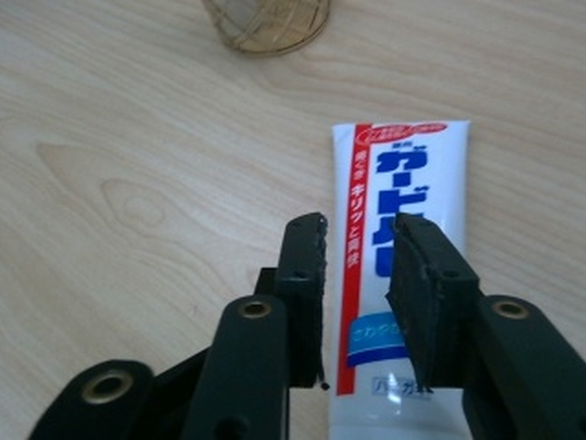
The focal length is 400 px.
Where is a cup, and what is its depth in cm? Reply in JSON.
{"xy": [262, 26], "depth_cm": 21.4}
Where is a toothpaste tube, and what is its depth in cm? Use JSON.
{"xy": [400, 160], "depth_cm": 15.8}
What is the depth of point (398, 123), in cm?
17.7
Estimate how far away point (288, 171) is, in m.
0.189
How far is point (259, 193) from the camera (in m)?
0.186
